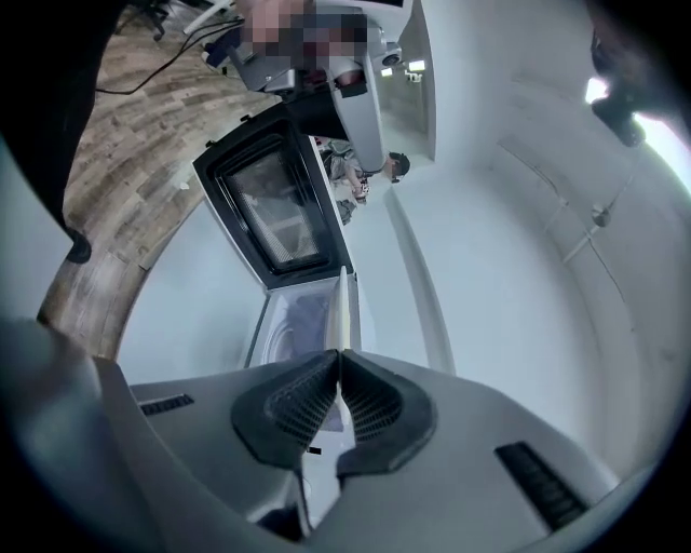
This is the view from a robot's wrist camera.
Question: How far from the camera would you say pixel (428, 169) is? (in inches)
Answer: 78.2 inches

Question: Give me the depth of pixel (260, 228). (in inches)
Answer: 13.0 inches

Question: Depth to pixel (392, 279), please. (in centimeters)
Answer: 159.5 centimeters

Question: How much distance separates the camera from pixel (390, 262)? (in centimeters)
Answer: 169.5 centimeters

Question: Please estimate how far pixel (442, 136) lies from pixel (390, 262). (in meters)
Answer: 1.916 meters

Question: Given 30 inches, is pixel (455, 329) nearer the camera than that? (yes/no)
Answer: No

